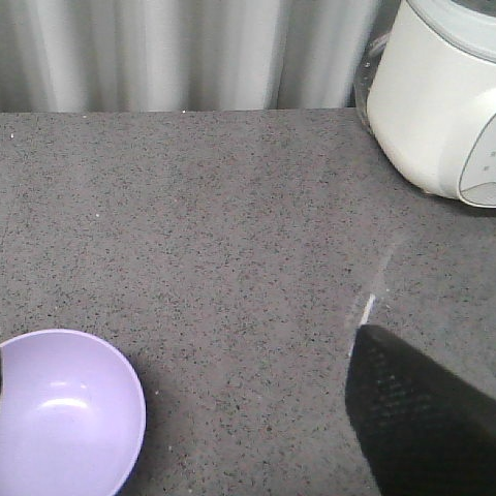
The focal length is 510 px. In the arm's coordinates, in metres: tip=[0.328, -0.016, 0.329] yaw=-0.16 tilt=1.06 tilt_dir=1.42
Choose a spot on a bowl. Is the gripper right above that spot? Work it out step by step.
Bowl: pixel (66, 436)
Where the gripper would land: below the picture
Offset right in the picture ≈ -0.078 m
Offset up in the picture ≈ 0.069 m
Picture right, in the arm's axes = (cos(yaw), sin(yaw)) = (cos(-0.16), sin(-0.16)) = (0.987, -0.159)
Picture up, in the arm's axes = (-sin(yaw), cos(yaw)) = (0.159, 0.987)
Move = offset right × picture right + offset up × picture up = -0.078 × (0.987, -0.159) + 0.069 × (0.159, 0.987) = (-0.066, 0.081) m
New position = tip + move = (0.328, -0.016) + (-0.066, 0.081) = (0.262, 0.065) m
Distance to move = √((-0.066)² + 0.081²) = 0.104 m
Lined up (within 0.02 m)? 0.104 ≥ 0.02, so no
